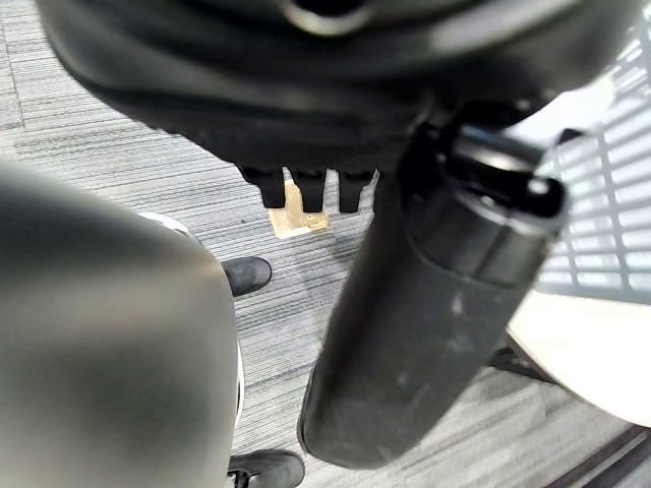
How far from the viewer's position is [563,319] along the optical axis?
30.1cm

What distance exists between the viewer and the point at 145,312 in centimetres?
8.2

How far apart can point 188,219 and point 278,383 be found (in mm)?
342

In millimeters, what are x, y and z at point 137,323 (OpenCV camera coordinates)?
(-51, 17, 76)

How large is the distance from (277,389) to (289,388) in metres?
0.022

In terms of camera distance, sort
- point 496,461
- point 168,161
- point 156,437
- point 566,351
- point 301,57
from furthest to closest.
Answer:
1. point 496,461
2. point 168,161
3. point 566,351
4. point 156,437
5. point 301,57

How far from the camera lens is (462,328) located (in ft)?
0.176

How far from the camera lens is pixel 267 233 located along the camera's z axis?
0.595 m

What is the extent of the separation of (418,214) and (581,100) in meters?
0.030

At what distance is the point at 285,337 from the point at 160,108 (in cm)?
56.1

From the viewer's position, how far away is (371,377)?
6.2 centimetres

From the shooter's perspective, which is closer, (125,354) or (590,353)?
(125,354)

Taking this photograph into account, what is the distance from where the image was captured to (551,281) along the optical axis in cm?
28.1

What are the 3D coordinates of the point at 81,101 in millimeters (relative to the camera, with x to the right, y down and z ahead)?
(-451, -268, 530)

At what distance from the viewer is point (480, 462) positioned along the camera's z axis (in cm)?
66.3

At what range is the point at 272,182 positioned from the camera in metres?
0.114

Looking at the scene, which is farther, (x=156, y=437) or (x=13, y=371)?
(x=156, y=437)

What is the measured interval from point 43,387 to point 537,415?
0.909 m

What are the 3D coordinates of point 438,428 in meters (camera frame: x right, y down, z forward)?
(0.204, 0.364, 0.645)

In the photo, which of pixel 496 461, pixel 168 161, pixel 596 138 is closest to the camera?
pixel 596 138

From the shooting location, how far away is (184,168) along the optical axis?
0.565 m

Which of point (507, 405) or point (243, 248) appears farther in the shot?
point (507, 405)

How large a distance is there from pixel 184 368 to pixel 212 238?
52.3 centimetres
